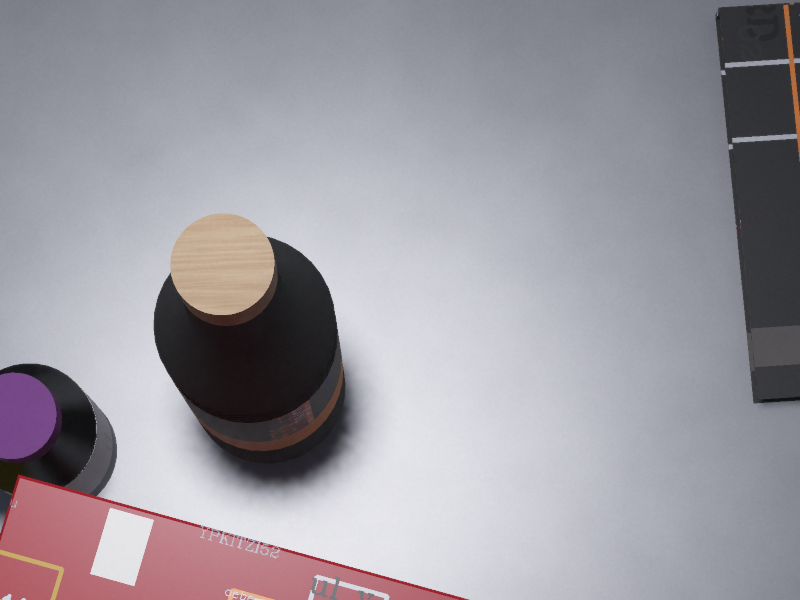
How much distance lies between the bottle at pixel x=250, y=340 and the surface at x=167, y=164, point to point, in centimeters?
21.9 centimeters

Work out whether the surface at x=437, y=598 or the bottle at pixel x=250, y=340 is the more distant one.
the bottle at pixel x=250, y=340

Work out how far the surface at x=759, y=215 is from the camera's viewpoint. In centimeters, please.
86.1 centimeters

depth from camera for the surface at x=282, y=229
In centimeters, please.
87.2 centimeters

